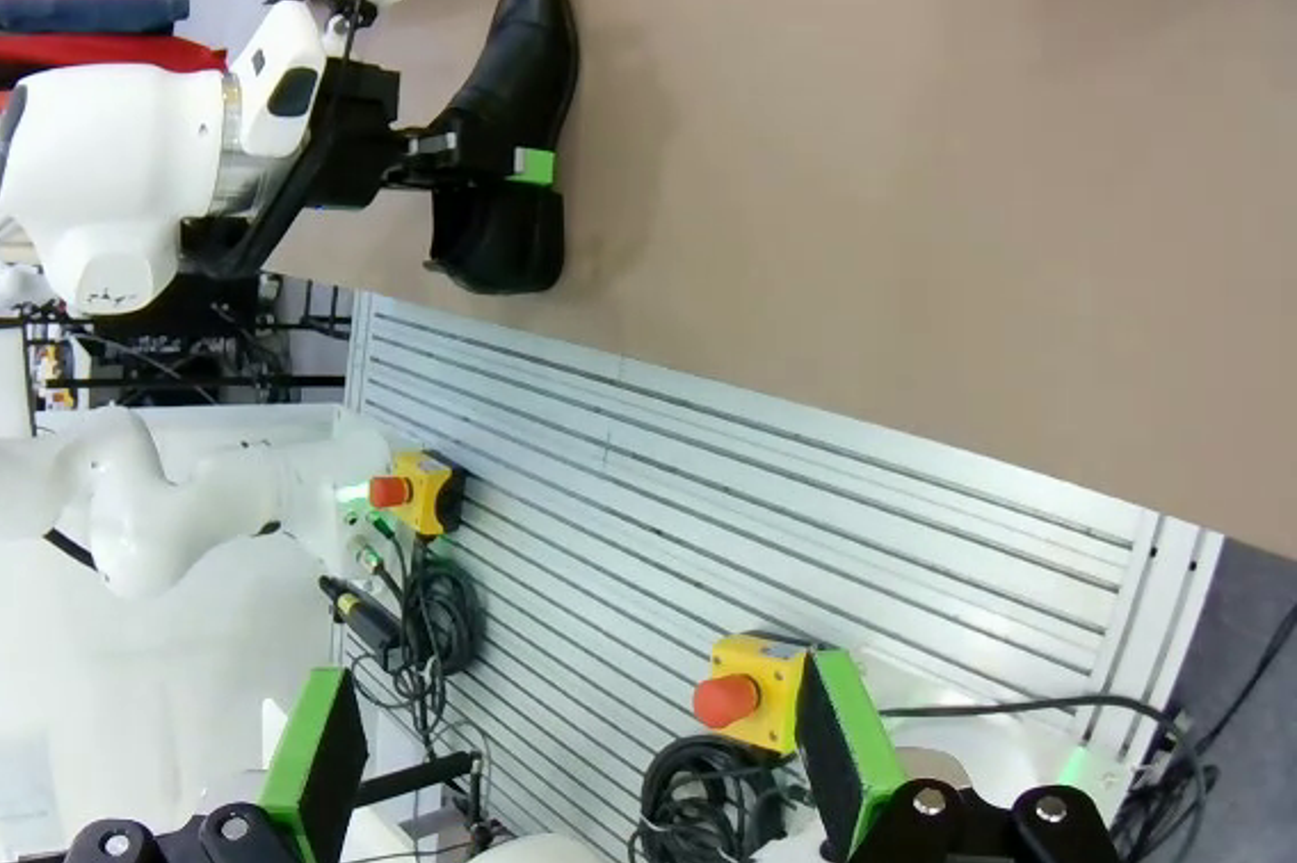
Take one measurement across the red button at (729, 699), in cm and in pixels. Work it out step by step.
Physical span ~ 4.8 cm
Edges: (694, 709), (756, 693)
Span in pixels = sqrt((756 - 694)**2 + (709 - 693)**2) = 64 px
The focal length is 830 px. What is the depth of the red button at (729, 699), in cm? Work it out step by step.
Distance from the camera = focal length * physical span / span in pixels = 830 * 4.8 / 64 = 62.2 cm
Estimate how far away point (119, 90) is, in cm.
38.0
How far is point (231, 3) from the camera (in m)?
3.53
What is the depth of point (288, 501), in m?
0.97
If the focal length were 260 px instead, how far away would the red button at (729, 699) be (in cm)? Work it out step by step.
Distance from the camera = focal length * physical span / span in pixels = 260 * 4.8 / 64 = 19.5 cm
